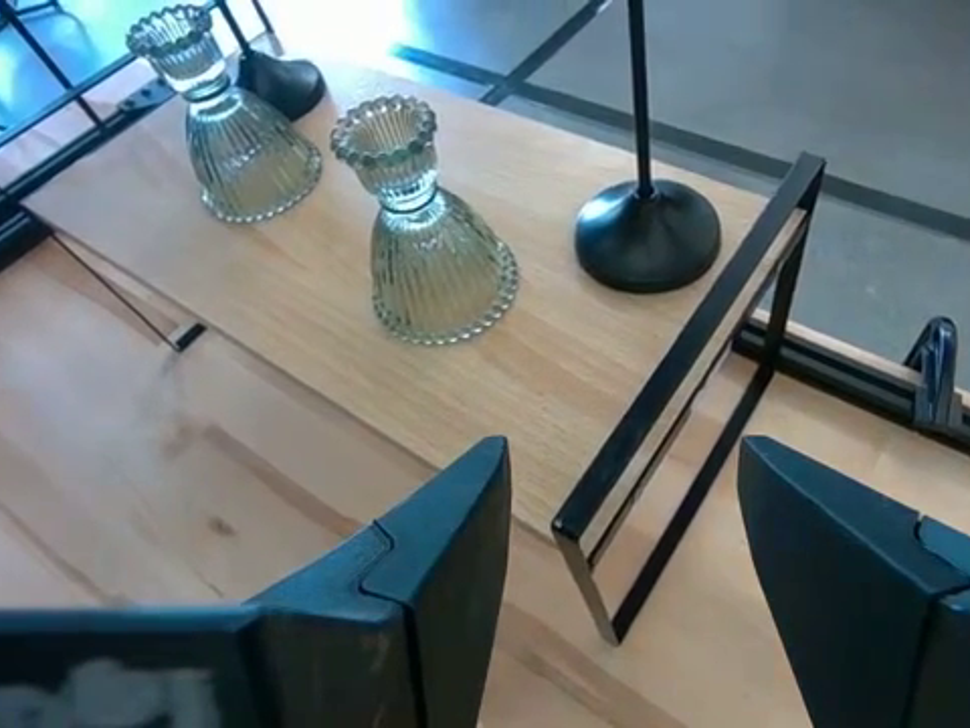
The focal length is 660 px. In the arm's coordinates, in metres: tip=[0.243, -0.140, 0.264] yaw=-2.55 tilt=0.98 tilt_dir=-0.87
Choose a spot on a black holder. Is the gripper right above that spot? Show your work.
Black holder: at (649, 221)
Where the gripper would land: (683, 711)
Offset right in the image ≈ 0.005 m, after correcting for the viewing angle (in raw pixels, the point is left of the landing spot)
Offset up in the image ≈ 0.174 m
Image right, in the arm's axes = (cos(yaw), sin(yaw)) = (cos(-2.55), sin(-2.55)) = (-0.830, -0.558)
Image up, in the arm's axes = (-sin(yaw), cos(yaw)) = (0.558, -0.830)
Move = offset right × image right + offset up × image up = 0.005 × (-0.830, -0.558) + 0.174 × (0.558, -0.830) = (0.093, -0.147) m
New position = tip + move = (0.243, -0.140) + (0.093, -0.147) = (0.336, -0.287) m
Distance to move = √(0.093² + (-0.147)²) = 0.174 m
Lined up (within 0.02 m)? 0.174 ≥ 0.02, so no
